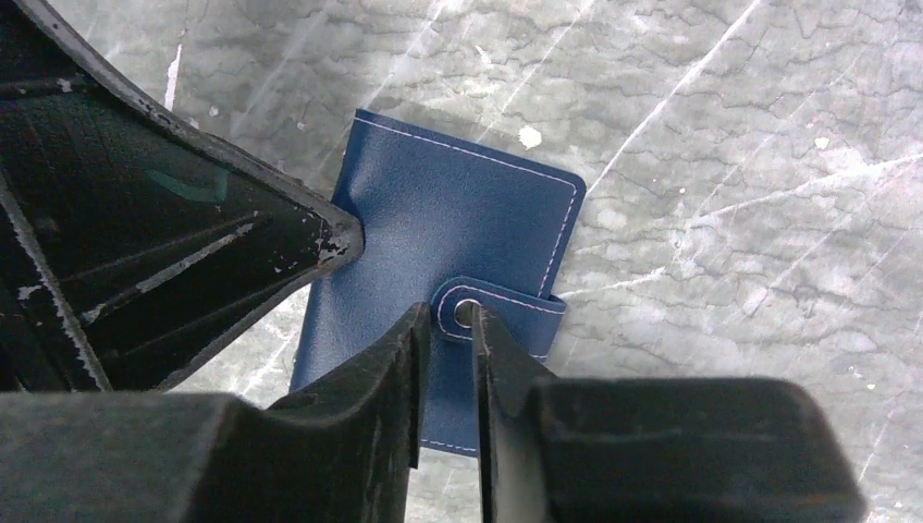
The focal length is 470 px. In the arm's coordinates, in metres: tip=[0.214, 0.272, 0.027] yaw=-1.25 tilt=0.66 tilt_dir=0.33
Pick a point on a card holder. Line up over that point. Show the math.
Card holder: at (466, 209)
Where the gripper would land: (452, 315)
Gap right in the image ≈ 0.005 m
Gap up in the image ≈ 0.033 m
Image right, in the arm's axes = (cos(yaw), sin(yaw)) = (cos(-1.25), sin(-1.25)) = (0.315, -0.949)
Image up, in the arm's axes = (-sin(yaw), cos(yaw)) = (0.949, 0.315)
Move = gap right × image right + gap up × image up = 0.005 × (0.315, -0.949) + 0.033 × (0.949, 0.315) = (0.033, 0.006) m
Goal = tip + move = (0.214, 0.272) + (0.033, 0.006) = (0.247, 0.278) m
Length of the move = √(0.033² + 0.006²) = 0.034 m
Lined up already (within 0.02 m)? 0.034 ≥ 0.02, so no
